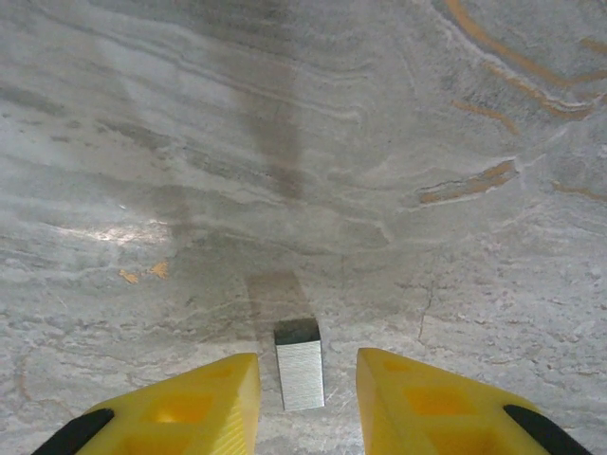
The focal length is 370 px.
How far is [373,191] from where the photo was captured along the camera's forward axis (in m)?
0.087

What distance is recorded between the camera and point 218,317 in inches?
3.87

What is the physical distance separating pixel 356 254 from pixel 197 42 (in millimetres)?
59

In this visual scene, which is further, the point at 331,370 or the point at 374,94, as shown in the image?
the point at 331,370

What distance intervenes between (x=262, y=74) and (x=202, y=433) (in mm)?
65

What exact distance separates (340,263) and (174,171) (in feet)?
0.148

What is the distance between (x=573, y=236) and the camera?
9.9 centimetres

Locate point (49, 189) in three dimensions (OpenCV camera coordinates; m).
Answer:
(-0.054, -0.008, 0.078)

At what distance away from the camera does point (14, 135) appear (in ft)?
0.238

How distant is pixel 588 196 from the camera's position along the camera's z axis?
0.094 m

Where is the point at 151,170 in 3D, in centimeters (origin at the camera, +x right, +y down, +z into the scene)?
(-3.3, -1.2, 7.9)

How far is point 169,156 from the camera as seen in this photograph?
78 millimetres

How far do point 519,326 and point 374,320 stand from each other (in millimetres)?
47

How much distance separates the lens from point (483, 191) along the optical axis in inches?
3.54

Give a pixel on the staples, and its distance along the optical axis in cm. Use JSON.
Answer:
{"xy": [301, 374], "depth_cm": 11.0}

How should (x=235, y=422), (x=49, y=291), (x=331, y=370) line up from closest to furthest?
(x=235, y=422) < (x=49, y=291) < (x=331, y=370)

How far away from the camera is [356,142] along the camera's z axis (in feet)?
0.266

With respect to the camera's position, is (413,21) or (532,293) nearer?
(413,21)
